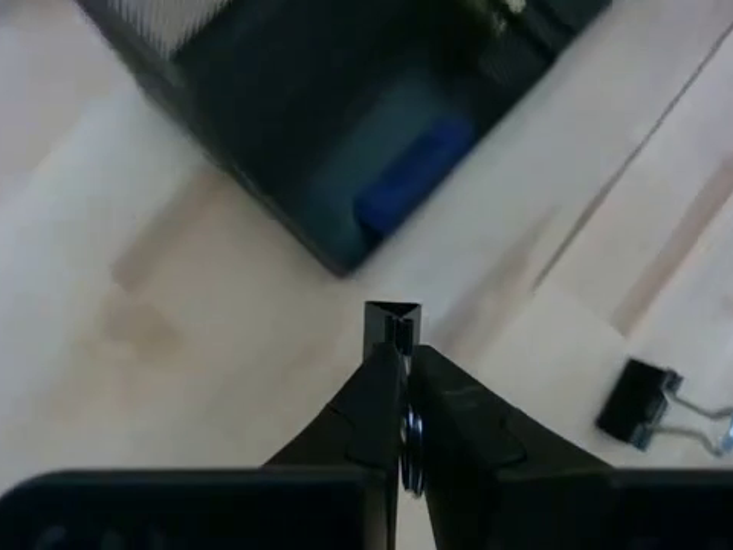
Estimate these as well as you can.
Operator: Tell me how far into the scene point 151,213 sits, measured from the camera.
a. 367 millimetres
b. 190 millimetres
Robot: b. 190 millimetres
Operator: Is point 533,423 more remote from the camera than point 177,344?
a. No
b. Yes
Robot: a. No
Operator: From where this photo was taken, how far away is point 219,358?
a. 191 millimetres
b. 308 millimetres
c. 495 millimetres
Robot: a. 191 millimetres
Operator: Can you tell me whether point 293,405 or point 504,446 is closer to the camera?
a. point 293,405
b. point 504,446
Robot: b. point 504,446
